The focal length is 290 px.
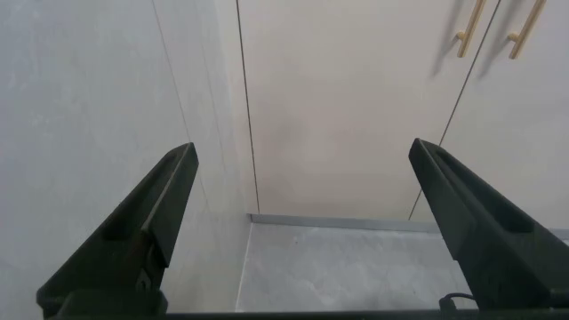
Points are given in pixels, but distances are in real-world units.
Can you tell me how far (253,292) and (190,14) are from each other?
2.108 feet

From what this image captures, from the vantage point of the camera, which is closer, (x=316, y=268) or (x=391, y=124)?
(x=391, y=124)

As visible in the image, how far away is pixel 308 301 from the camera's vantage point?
716 millimetres

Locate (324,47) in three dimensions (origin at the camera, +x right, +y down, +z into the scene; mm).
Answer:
(65, -183, 457)

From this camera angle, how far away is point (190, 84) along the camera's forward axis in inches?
12.99

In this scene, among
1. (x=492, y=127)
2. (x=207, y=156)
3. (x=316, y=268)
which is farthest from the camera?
(x=316, y=268)

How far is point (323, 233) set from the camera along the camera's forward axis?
2.809 feet

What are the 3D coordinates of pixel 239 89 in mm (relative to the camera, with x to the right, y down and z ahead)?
(-78, -130, 509)

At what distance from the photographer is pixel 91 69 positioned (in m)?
0.170

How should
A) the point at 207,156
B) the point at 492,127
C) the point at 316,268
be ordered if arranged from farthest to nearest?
the point at 316,268, the point at 492,127, the point at 207,156

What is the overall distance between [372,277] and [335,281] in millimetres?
102

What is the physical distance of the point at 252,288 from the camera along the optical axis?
2.416ft

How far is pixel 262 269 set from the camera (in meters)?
0.773

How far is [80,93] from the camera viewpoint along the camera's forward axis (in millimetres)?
163

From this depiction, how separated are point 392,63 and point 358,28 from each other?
0.312 ft

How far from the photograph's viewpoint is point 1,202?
0.137 metres

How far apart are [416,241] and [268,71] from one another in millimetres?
665

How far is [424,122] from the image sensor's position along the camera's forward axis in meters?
0.567

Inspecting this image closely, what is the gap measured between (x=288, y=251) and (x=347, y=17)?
61.0 centimetres

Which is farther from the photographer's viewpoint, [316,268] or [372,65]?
[316,268]

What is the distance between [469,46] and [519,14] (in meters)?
0.071

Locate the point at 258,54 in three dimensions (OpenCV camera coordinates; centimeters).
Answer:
(-4.1, -17.4, 46.3)
